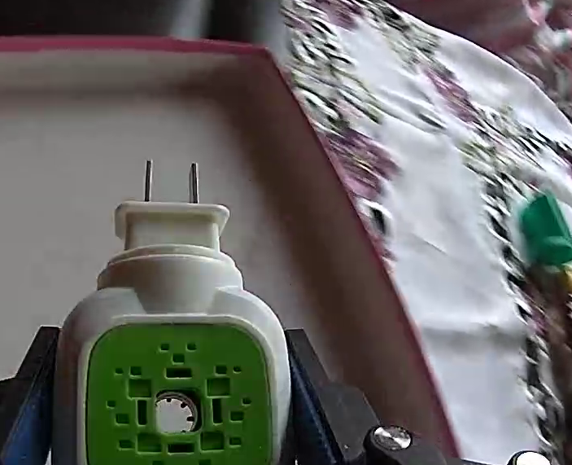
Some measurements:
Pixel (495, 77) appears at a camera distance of 0.529m.
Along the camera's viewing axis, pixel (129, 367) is 0.088m out.
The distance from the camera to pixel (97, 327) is 0.089m.
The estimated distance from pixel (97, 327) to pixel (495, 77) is 0.558m.
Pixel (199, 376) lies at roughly 0.091m from the camera.
